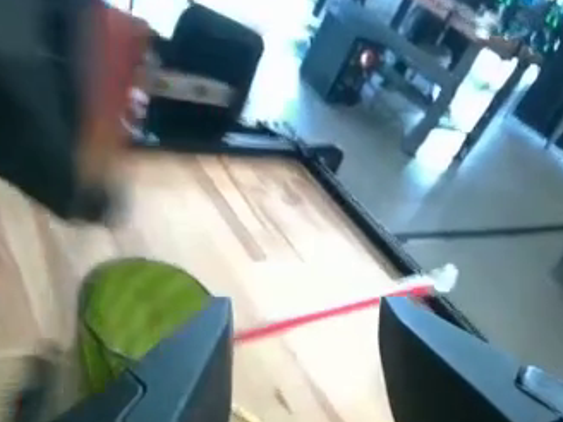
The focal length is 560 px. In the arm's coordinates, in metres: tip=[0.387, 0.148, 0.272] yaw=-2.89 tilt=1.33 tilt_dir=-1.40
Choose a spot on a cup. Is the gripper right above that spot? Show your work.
Cup: pixel (141, 313)
Going straight down, the gripper lands: below the image
Offset right in the image ≈ -0.029 m
Offset up in the image ≈ 0.191 m
Image right, in the arm's axes = (cos(yaw), sin(yaw)) = (cos(-2.89), sin(-2.89)) = (-0.969, -0.249)
Image up, in the arm's axes = (-sin(yaw), cos(yaw)) = (0.249, -0.969)
Move = offset right × image right + offset up × image up = -0.029 × (-0.969, -0.249) + 0.191 × (0.249, -0.969) = (0.076, -0.178) m
Target = tip + move = (0.387, 0.148) + (0.076, -0.178) = (0.463, -0.030) m
Length of the move = √(0.076² + (-0.178)²) = 0.194 m
Lined up (within 0.02 m)? 0.194 ≥ 0.02, so no
